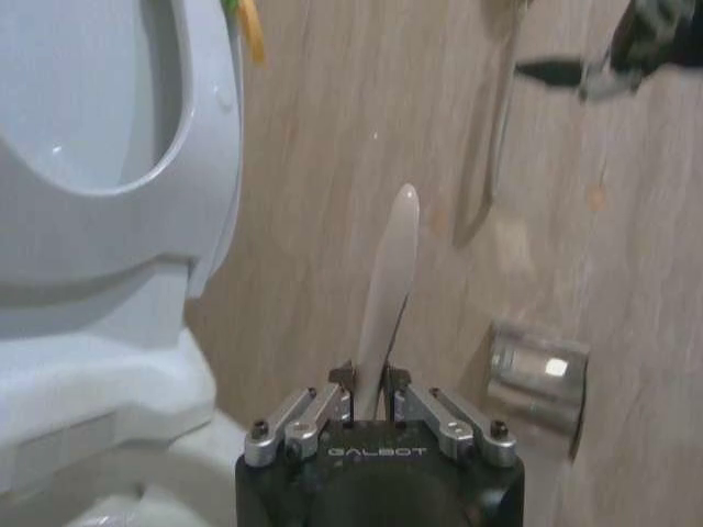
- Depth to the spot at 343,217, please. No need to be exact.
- About 75 centimetres.
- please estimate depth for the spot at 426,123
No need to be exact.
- I'd say 70 centimetres.
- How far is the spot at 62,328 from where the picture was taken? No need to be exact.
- About 34 centimetres.
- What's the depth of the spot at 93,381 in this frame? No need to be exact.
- That's 34 centimetres.
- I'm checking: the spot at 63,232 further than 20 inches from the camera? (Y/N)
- N.
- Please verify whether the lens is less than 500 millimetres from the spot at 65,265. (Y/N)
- Y.
